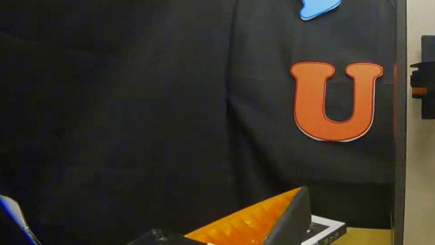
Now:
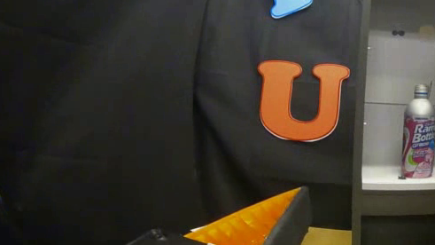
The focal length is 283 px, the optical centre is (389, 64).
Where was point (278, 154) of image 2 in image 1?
[315, 155]
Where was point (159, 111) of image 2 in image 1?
[191, 117]
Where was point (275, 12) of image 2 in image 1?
[304, 14]
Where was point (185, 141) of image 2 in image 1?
[220, 146]
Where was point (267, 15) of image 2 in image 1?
[296, 17]
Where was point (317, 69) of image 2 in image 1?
[350, 69]
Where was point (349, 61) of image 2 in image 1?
[382, 60]
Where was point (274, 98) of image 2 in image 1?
[308, 100]
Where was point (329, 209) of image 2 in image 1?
[369, 209]
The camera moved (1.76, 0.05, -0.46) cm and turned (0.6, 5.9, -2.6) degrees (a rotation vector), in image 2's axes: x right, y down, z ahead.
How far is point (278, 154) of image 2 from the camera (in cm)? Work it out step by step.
Match in image 1: (315, 155)
Lens distortion: too large to triangulate
Depth by eye: about 82.2 cm
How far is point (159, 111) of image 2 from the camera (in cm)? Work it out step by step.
Match in image 1: (191, 117)
Lens distortion: too large to triangulate
Depth by eye: about 66.1 cm
